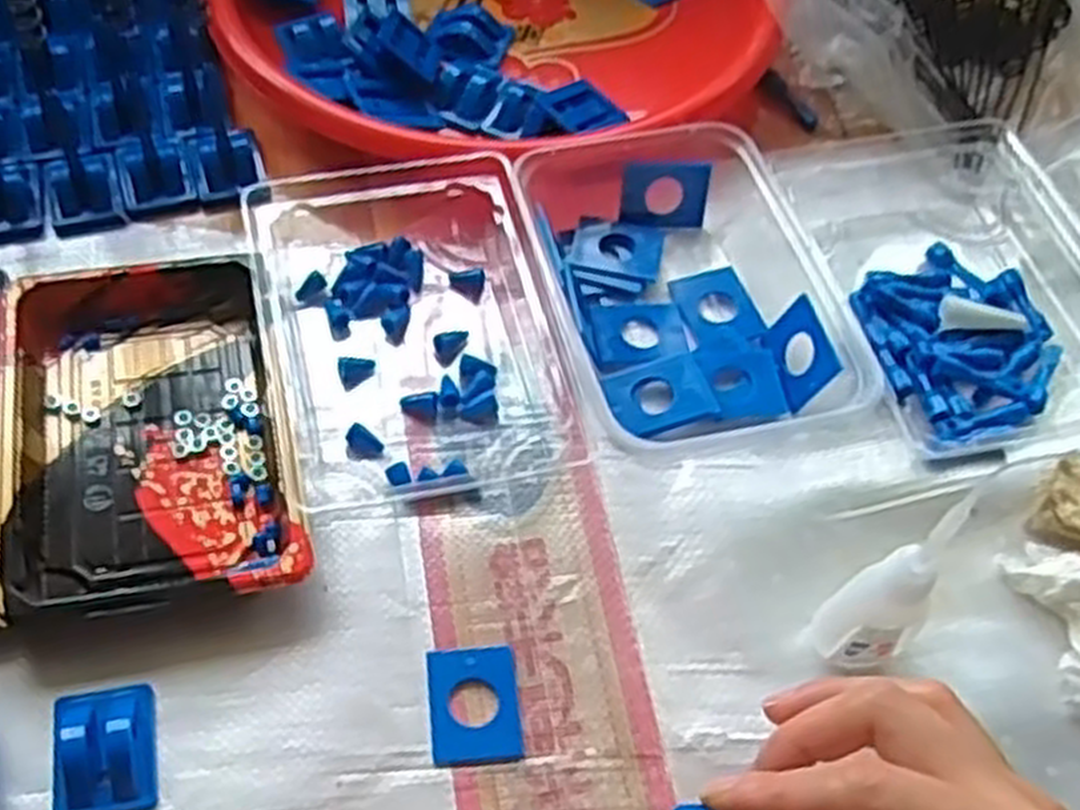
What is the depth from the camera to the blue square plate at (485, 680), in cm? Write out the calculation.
Edges: (476, 647), (475, 766)
Actual size across the view ≈ 4.2 cm
Size in the image = √((476 - 475)² + (766 - 647)²) = 119 px
Focal length ≈ 1060 px
Distance = focal length × actual size / size in the image = 1060 × 4.2 / 119 = 37.4 cm
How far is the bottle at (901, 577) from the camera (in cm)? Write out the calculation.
Edges: (815, 653), (979, 489)
Actual size across the view ≈ 7.7 cm
Size in the image = √((979 - 815)² + (653 - 489)²) = 232 px
Distance = focal length × actual size / size in the image = 1060 × 7.7 / 232 = 35.2 cm
